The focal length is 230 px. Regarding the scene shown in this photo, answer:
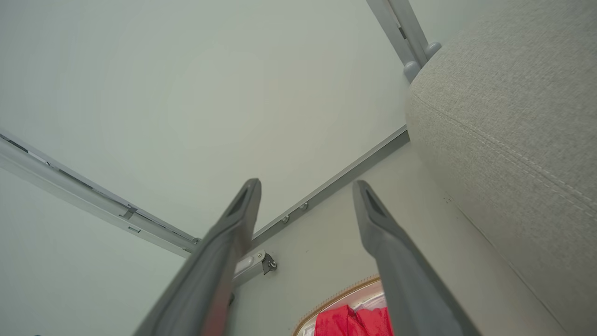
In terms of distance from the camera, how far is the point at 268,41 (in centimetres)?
57.3

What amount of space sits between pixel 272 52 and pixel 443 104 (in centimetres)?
45.2

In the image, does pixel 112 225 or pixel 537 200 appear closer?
pixel 537 200

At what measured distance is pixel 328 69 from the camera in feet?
2.025

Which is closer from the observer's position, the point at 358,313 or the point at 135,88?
the point at 358,313

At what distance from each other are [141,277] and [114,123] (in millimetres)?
450

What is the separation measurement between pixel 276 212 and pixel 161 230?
42.1 centimetres

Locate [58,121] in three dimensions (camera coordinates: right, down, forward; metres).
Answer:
(-0.678, -0.179, 0.620)

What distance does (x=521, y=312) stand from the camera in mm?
346

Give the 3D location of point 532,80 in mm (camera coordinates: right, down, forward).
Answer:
(223, -101, 211)

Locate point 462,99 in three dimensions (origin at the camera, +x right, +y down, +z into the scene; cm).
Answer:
(19.1, -10.0, 26.8)

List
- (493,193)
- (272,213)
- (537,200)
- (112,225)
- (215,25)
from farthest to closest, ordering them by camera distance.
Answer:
(272,213)
(112,225)
(215,25)
(493,193)
(537,200)

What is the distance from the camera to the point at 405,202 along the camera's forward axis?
0.659 m

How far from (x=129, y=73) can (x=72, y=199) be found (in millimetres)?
405

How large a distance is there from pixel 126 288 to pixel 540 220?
85.3 centimetres

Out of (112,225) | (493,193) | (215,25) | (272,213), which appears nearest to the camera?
(493,193)

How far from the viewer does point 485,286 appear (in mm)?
404

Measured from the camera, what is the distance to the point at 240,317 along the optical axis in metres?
0.871

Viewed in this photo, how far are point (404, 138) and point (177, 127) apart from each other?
0.707 meters

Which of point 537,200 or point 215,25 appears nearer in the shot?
point 537,200

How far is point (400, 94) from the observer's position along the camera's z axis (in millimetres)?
662

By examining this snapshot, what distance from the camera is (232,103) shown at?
0.651 meters

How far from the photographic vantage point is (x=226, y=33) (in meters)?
0.554
